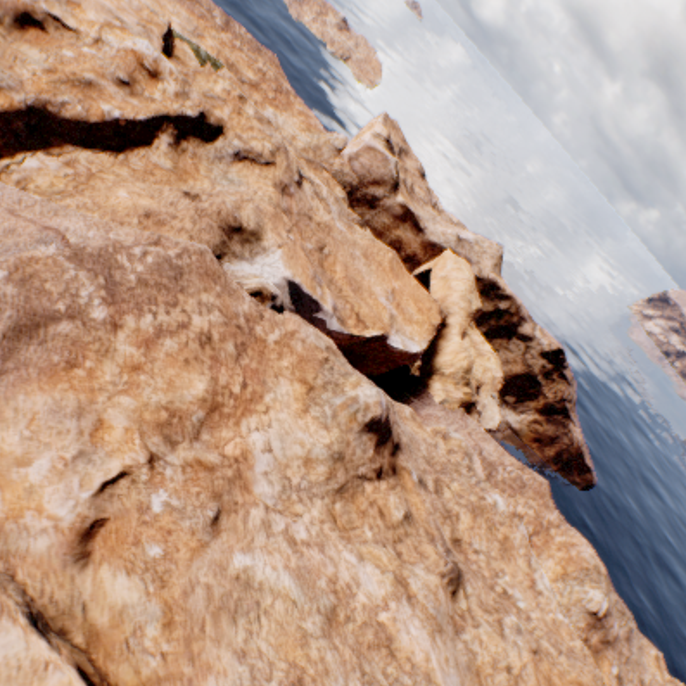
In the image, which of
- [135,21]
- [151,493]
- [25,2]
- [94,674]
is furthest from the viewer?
[135,21]

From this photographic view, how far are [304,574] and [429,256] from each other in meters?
47.5

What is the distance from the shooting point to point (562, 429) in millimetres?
72091

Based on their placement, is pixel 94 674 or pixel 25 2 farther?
pixel 25 2

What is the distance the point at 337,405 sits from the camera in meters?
26.8

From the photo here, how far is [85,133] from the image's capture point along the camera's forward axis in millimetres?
29041

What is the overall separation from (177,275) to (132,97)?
15736mm

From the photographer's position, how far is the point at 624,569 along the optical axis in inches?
2767

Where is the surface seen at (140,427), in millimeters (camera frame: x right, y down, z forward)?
(-7211, 3033, 18716)

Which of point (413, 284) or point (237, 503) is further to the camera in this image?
point (413, 284)

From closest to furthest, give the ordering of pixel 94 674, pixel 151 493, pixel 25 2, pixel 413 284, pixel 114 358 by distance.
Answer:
pixel 94 674, pixel 151 493, pixel 114 358, pixel 25 2, pixel 413 284

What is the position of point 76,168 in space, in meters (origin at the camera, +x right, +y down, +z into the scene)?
(-13.72, -8.87, 27.88)

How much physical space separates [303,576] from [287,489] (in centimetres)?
392

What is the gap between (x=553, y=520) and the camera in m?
44.7

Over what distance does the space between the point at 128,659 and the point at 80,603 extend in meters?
2.04

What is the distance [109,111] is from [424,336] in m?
27.9

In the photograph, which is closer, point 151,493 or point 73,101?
point 151,493

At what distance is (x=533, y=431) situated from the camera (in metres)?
71.1

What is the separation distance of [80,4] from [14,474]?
32.1m

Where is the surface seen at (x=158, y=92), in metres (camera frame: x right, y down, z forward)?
(-11.64, -15.40, 34.86)

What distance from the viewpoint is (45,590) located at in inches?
536

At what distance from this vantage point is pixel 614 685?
4034 cm

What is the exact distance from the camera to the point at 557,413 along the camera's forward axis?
234ft
